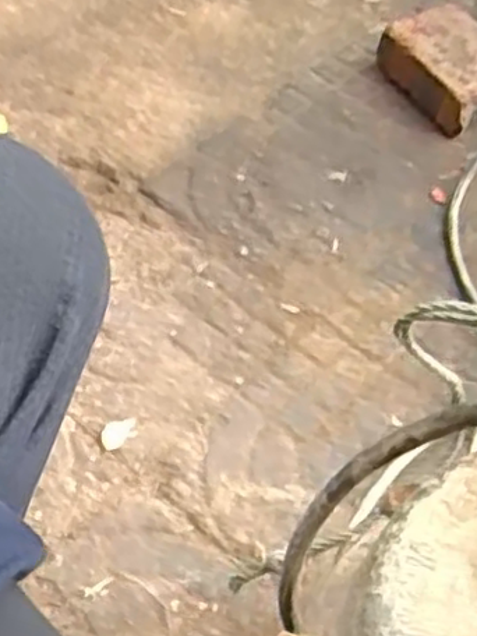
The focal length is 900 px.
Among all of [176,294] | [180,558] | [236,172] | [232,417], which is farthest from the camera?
[236,172]

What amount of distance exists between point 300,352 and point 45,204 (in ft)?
1.766

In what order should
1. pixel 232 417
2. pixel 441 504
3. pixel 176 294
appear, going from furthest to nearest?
pixel 176 294 > pixel 232 417 > pixel 441 504

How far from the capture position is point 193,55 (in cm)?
113.5

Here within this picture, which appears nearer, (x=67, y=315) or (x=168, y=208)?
(x=67, y=315)

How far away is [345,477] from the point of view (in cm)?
36.9

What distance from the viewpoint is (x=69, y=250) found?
368 mm

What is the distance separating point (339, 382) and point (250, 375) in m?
0.086

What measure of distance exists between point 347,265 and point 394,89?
11.23 inches

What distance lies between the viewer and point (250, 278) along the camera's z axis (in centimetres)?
92.3

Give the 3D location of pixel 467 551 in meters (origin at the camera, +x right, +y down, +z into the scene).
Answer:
(0.069, 0.072, 0.276)

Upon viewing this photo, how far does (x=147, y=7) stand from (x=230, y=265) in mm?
435

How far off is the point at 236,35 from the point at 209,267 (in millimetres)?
382

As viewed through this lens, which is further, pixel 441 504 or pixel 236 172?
pixel 236 172

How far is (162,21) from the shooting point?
45.82 inches

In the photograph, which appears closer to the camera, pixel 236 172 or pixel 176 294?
pixel 176 294

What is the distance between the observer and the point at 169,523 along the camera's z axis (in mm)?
740

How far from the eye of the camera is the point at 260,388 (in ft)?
2.759

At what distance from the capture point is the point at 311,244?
95.8cm

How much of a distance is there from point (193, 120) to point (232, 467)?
0.458m

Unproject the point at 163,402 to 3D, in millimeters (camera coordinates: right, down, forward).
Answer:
(-69, 78, 813)

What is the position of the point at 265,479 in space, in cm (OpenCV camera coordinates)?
(2.3, 14.0, 77.1)

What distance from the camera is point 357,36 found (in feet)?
3.944
